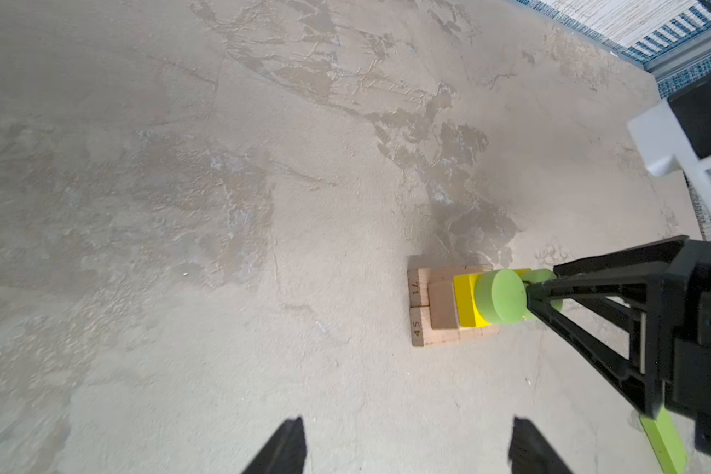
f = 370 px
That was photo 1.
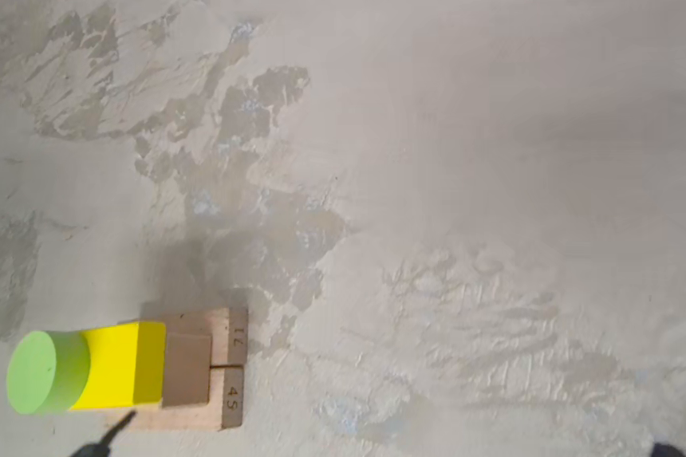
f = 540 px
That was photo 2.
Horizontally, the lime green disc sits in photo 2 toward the left.
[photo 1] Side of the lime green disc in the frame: right.
